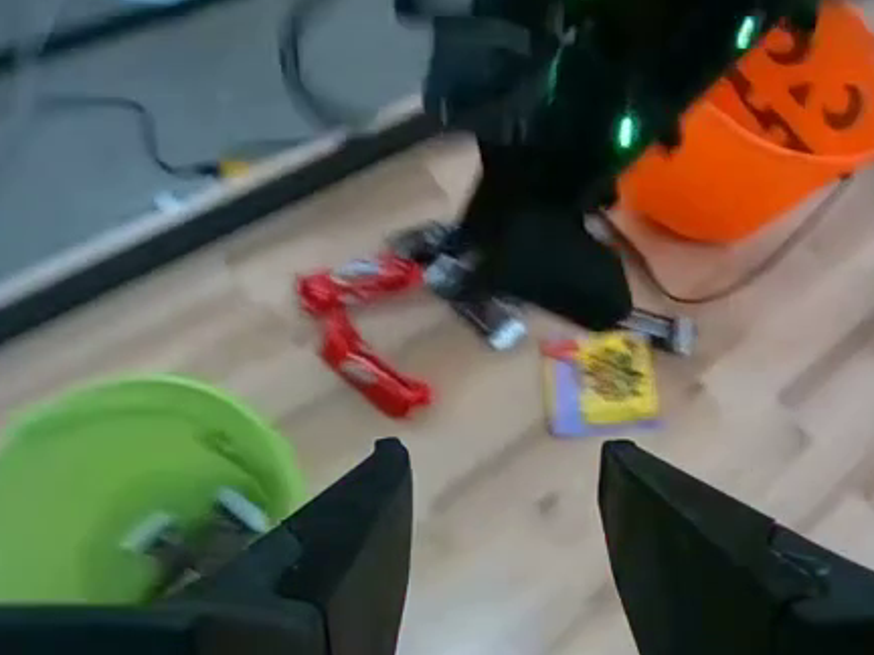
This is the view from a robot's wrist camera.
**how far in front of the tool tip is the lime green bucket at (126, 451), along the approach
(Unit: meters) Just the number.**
0.213

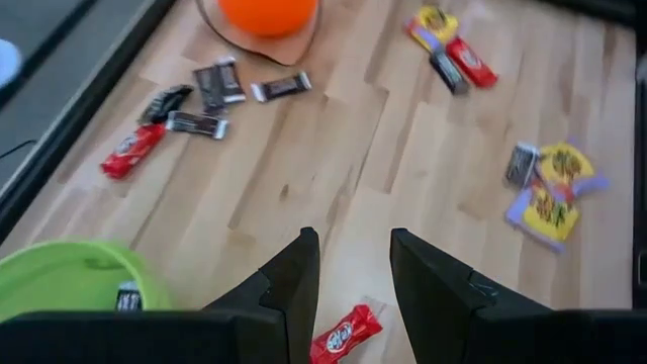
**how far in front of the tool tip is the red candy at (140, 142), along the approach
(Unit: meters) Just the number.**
0.307

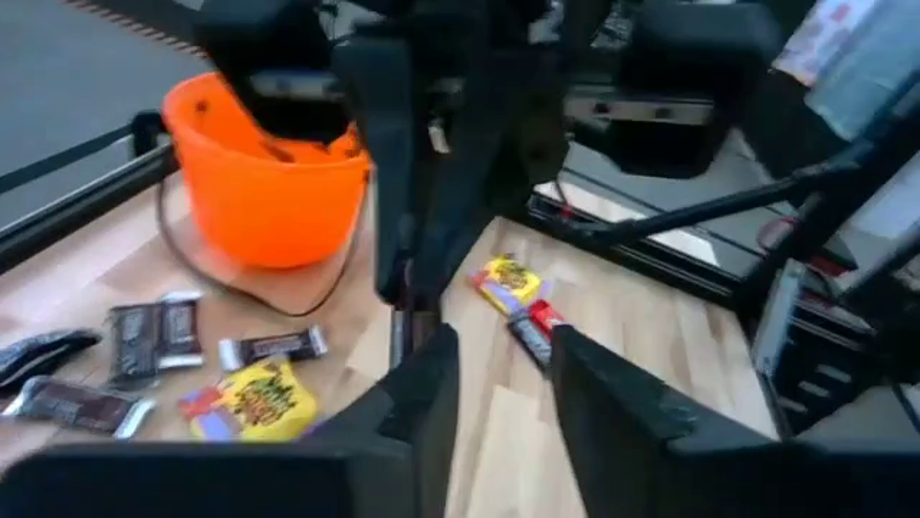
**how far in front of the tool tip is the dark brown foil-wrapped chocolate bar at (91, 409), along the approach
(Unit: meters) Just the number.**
0.156

